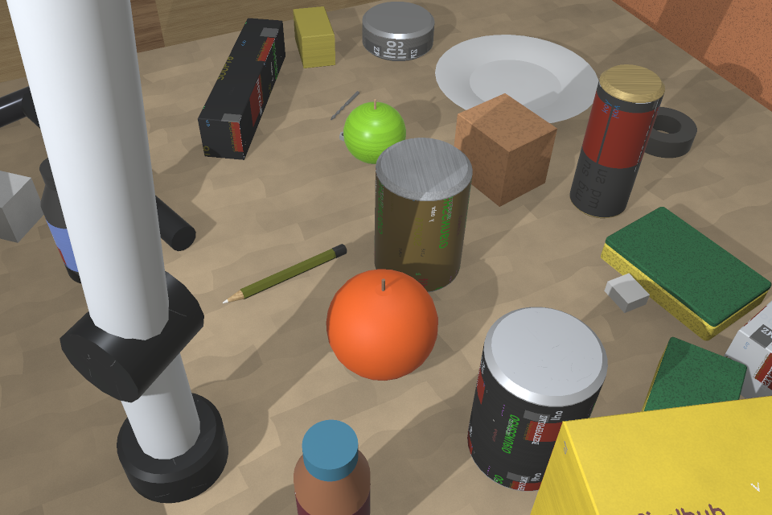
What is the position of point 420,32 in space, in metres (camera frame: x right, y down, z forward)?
(0.039, -0.257, 0.859)

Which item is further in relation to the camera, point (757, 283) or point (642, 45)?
point (642, 45)

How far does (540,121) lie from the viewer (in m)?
0.69

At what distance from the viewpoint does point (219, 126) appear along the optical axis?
71.8 cm

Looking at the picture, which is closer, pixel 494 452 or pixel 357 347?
pixel 494 452

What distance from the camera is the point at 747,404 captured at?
0.956ft

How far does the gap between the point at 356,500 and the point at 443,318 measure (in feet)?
0.72

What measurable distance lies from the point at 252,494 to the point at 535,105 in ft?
1.69

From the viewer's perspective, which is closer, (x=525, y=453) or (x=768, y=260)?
(x=525, y=453)

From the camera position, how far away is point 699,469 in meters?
0.27

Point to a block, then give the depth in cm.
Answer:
(626, 293), 61.6 cm

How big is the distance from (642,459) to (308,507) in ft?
0.68

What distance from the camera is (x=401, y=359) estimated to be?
0.52 meters

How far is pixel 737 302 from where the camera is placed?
594 mm

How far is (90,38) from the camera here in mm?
256

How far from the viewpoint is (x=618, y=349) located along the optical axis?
23.23 inches

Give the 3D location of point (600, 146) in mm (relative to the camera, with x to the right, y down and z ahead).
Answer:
(183, -94, 642)

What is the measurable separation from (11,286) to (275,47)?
14.80 inches
